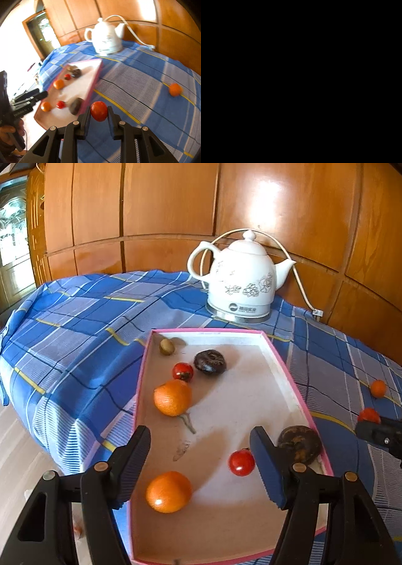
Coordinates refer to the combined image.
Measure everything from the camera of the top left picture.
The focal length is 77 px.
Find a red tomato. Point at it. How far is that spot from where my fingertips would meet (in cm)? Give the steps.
Where the fingertips would meet: at (99, 108), depth: about 12.9 cm
Red tomato: at (99, 111), depth: about 10.3 cm
Forward = object depth - fingertip depth = 10.3 - 12.9 = -2.6 cm
Right of the fingertips: about -0.1 cm
Down from the fingertips: about -0.4 cm
Straight-line distance = sqrt(forward^2 + right^2 + down^2) = sqrt((-2.6)^2 + (-0.1)^2 + (-0.4)^2) = 2.6 cm
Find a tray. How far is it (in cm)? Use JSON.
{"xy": [95, 77], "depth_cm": 23.5}
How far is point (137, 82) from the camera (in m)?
0.211
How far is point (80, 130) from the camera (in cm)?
6.8
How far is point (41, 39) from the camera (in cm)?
255.2
